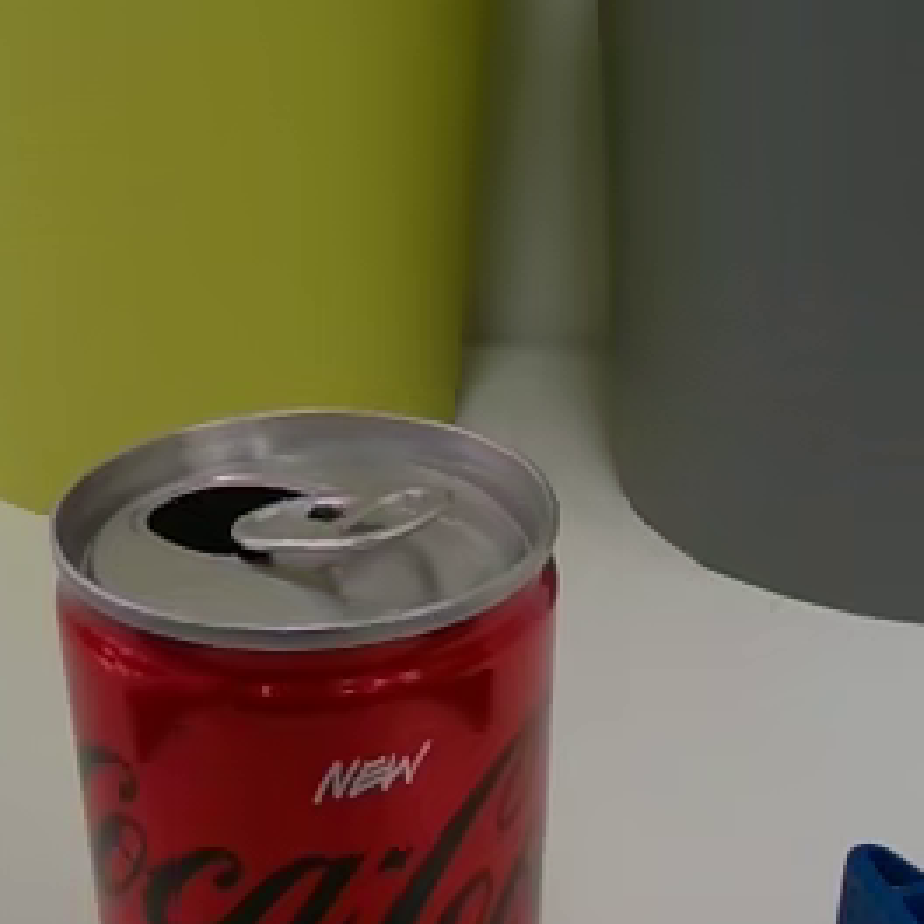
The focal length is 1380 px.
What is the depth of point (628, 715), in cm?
28.7
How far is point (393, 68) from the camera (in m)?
0.34
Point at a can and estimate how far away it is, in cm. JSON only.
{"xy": [309, 729], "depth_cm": 12.2}
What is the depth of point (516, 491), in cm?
14.4
